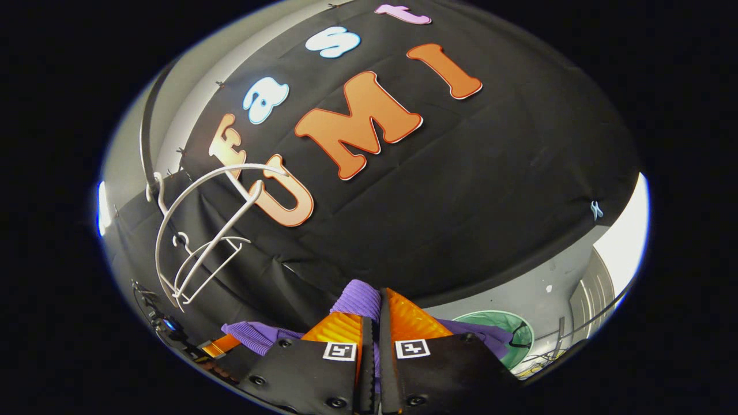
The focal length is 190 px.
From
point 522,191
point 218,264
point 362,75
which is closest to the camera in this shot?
point 362,75

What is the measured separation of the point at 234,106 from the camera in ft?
1.858

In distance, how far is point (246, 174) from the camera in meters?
0.688

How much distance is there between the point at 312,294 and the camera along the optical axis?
0.942 meters

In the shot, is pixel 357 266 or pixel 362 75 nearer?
pixel 362 75

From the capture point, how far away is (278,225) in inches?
31.50

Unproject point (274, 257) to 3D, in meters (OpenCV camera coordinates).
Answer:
(-0.531, 0.293, 0.902)

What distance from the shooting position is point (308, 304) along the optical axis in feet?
3.091

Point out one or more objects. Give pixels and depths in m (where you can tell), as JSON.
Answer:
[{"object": "hangers", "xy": [202, 230]}, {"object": "green hamper", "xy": [498, 320], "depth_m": 0.416}]

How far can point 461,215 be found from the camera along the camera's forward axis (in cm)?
68.1

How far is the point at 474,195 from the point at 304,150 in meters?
0.677

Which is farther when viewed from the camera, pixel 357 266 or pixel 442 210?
pixel 357 266

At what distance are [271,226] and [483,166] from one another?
3.180ft

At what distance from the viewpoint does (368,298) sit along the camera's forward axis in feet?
0.380

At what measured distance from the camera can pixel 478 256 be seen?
0.770 m

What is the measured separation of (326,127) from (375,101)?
0.669 feet

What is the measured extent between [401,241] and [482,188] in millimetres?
418

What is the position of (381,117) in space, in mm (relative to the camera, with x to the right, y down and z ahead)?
(41, -362, 552)
